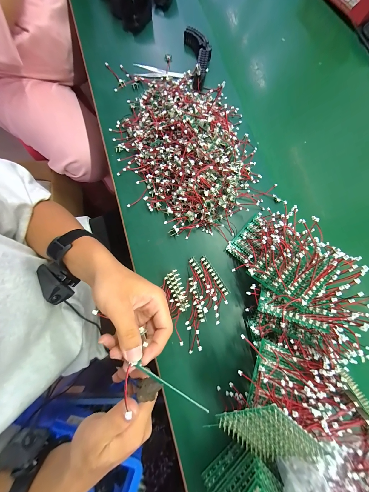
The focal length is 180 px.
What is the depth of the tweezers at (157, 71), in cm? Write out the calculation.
Edges: (133, 65), (183, 75)
Actual size across the view ~ 10.8 cm
Apparent size = sqrt((183 - 133)**2 + (75 - 65)**2) = 51 px
Depth = focal length * actual size / apparent size = 180 * 10.8 / 51 = 38.1 cm
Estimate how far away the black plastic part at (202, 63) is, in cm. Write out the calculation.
Edges: (188, 26), (201, 91)
Actual size across the view ~ 14.2 cm
Apparent size = sqrt((201 - 188)**2 + (91 - 26)**2) = 66 px
Depth = focal length * actual size / apparent size = 180 * 14.2 / 66 = 38.7 cm
